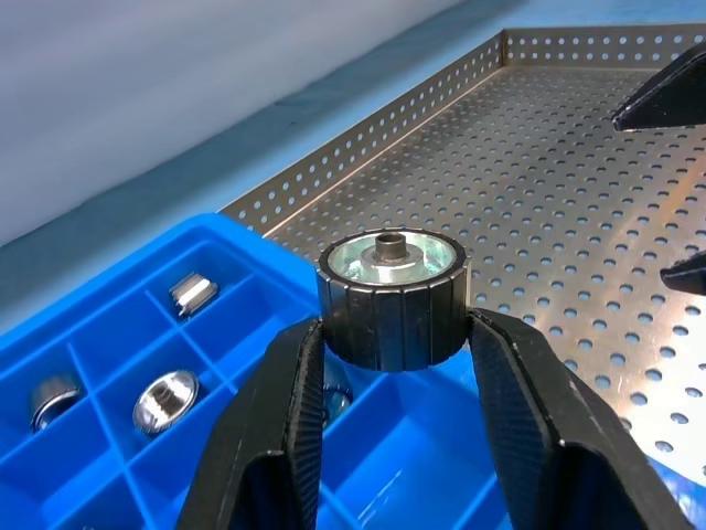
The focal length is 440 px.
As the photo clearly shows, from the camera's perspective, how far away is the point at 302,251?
0.343m

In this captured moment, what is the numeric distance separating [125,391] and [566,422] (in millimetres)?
215

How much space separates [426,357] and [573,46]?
50.5 centimetres

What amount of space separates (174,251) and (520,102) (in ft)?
1.208

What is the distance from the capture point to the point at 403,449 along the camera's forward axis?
0.199m

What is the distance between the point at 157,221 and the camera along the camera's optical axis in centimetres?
42.2

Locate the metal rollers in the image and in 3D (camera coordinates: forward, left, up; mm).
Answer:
(391, 293), at (87, -8, -5)

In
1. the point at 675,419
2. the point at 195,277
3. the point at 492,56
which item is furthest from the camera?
the point at 492,56

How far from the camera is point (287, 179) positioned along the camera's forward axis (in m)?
0.386

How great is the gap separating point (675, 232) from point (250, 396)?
0.286 m

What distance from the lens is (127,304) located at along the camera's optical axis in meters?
0.246

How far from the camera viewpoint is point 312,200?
0.398 m

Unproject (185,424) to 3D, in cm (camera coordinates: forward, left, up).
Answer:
(18.5, 7.1, -6.7)

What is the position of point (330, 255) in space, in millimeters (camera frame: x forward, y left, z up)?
(104, 5, 3)

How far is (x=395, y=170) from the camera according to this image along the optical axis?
0.402 meters

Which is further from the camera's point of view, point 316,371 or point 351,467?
point 351,467

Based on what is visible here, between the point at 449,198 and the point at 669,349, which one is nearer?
the point at 669,349

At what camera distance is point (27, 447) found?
7.77 inches
